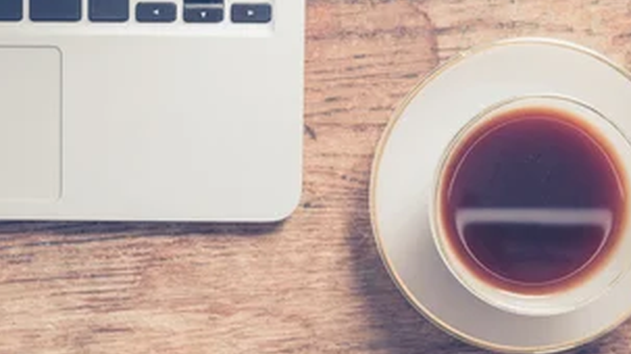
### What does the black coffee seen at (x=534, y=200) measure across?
7.4cm

